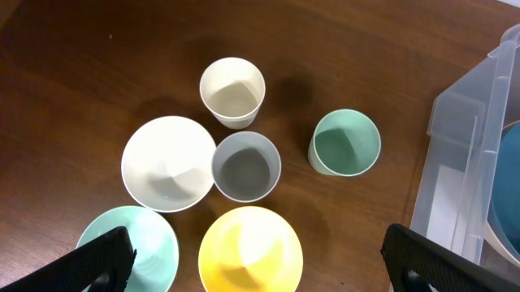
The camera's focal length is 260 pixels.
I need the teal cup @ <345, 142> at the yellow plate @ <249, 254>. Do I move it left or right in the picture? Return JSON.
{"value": "left"}
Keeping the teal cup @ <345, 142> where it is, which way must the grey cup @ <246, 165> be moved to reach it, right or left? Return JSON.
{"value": "right"}
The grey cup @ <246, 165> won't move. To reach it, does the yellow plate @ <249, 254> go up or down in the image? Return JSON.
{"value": "up"}
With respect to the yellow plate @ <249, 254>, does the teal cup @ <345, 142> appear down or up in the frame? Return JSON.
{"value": "up"}
